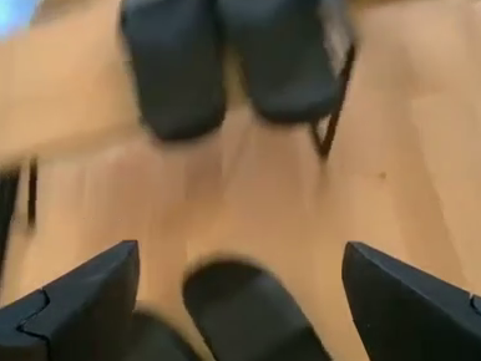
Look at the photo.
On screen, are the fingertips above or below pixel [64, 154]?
below
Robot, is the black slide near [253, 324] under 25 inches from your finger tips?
yes
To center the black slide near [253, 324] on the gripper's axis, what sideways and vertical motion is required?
right 1.3 inches, down 7.3 inches
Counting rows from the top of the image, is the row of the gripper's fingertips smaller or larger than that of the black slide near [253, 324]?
smaller
